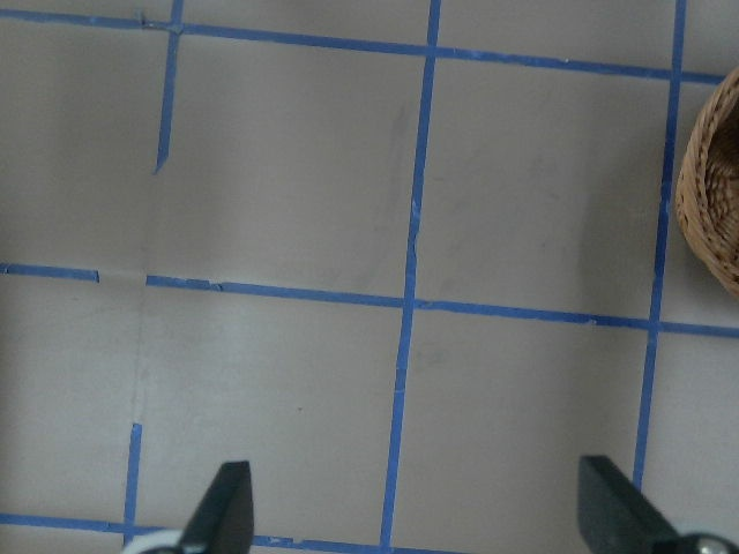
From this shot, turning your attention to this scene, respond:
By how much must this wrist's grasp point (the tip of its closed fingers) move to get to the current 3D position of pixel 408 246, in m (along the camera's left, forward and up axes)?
(-0.023, 0.353, 0.087)

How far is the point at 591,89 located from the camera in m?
0.512

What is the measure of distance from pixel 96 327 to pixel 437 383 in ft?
1.082

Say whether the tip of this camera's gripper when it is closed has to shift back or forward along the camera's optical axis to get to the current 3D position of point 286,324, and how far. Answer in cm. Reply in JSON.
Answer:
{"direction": "forward", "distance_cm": 35.3}

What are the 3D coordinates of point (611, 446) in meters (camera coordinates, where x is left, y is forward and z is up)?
(-0.232, 0.520, -0.164)

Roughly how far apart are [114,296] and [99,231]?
2.48 inches

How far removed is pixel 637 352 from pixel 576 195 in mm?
163

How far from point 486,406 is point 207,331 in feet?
0.910

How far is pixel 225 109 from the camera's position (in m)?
0.508

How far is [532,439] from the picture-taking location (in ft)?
1.701

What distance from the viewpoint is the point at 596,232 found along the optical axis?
0.515 meters

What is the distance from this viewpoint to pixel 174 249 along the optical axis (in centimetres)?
51.1

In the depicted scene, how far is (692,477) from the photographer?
522 mm

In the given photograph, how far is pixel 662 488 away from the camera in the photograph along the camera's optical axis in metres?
0.522

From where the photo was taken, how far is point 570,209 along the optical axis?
514mm

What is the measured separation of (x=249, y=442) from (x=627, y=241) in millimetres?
411

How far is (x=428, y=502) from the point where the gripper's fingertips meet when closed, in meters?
0.396

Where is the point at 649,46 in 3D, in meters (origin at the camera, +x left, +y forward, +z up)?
(-0.265, 0.512, 0.221)

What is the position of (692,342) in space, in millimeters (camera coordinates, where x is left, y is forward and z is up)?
(-310, 519, -63)

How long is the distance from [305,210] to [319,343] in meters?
0.127

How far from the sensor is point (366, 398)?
51.6 cm

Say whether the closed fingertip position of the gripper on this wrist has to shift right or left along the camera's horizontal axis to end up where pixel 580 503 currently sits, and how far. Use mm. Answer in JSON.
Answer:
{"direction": "right", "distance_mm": 44}
